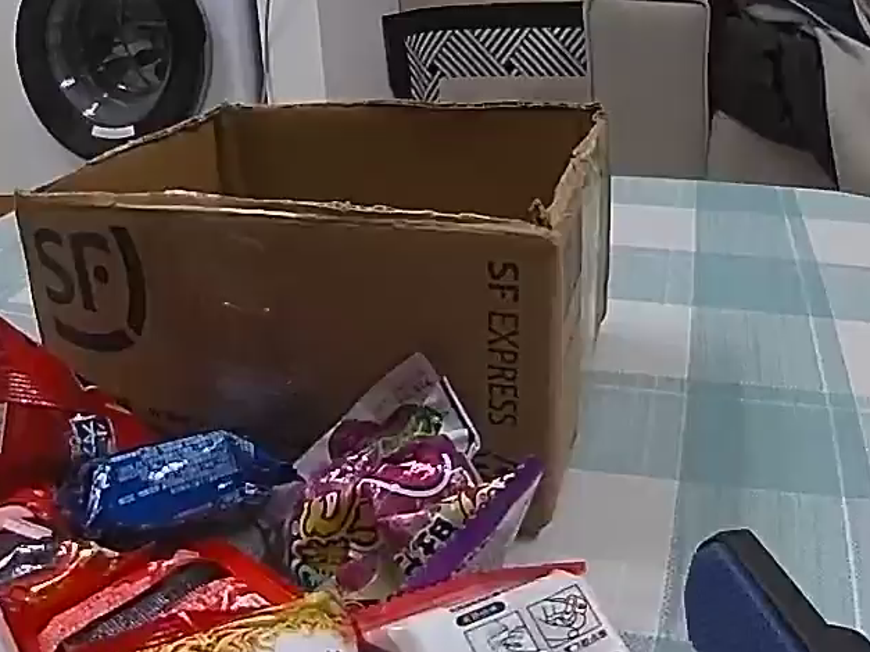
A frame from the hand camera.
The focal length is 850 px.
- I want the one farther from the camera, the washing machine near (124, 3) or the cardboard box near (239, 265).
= washing machine
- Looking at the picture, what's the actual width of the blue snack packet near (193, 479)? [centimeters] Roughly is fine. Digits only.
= 3
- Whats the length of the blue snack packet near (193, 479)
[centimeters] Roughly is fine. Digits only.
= 7
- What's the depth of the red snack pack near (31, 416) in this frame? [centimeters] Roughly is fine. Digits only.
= 27
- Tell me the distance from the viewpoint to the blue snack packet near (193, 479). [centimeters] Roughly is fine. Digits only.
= 24
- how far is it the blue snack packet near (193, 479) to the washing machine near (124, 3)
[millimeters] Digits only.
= 1635
